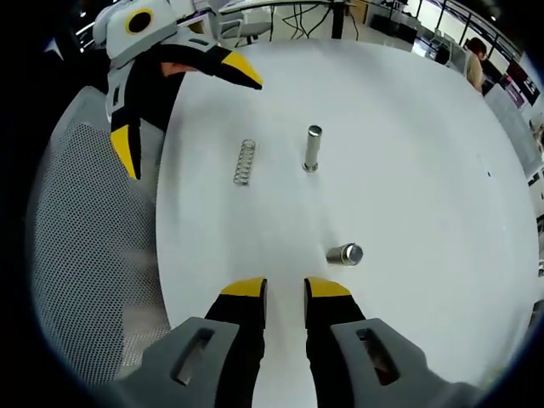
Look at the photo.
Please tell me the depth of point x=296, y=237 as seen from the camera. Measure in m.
0.164
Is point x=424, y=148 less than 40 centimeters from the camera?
Yes
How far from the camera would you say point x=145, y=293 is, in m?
0.147
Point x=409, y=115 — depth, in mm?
219
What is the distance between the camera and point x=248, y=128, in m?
0.217
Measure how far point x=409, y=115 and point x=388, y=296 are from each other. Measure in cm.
27.5
